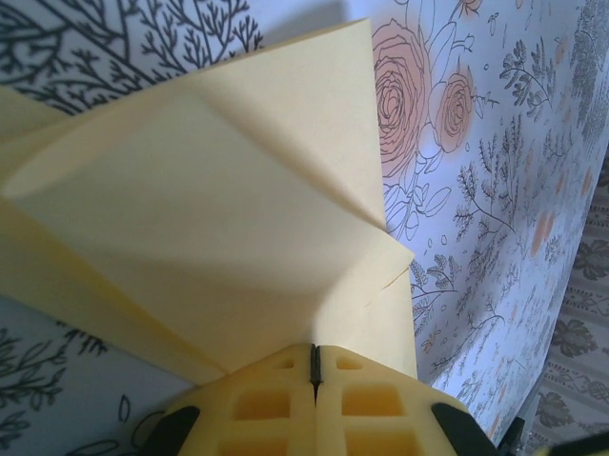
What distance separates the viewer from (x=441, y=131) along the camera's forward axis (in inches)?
4.82

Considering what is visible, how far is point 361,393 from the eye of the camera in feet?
0.230

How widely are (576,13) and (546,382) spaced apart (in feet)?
2.060

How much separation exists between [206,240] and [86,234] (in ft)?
0.062

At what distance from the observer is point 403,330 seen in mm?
134

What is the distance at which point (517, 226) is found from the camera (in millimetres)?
232

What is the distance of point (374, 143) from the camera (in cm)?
9.3

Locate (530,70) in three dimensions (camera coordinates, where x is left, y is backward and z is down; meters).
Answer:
(-0.110, -0.178, -0.076)

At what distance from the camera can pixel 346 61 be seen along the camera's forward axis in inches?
3.07

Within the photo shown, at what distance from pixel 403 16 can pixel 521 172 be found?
15.7 centimetres

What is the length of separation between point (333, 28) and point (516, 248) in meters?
0.227

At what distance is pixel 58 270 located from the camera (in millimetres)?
48

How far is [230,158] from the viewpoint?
0.063 meters

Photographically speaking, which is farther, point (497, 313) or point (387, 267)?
point (497, 313)

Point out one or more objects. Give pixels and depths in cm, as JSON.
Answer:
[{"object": "orange rose", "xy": [409, 89], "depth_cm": 10.2}, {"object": "pale-yellow paper", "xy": [218, 218], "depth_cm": 6.4}, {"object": "table", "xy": [495, 189], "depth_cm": 18.0}]

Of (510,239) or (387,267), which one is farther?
(510,239)

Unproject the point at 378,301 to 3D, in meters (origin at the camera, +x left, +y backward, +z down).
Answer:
(-0.023, -0.114, 0.023)

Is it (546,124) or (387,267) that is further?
(546,124)
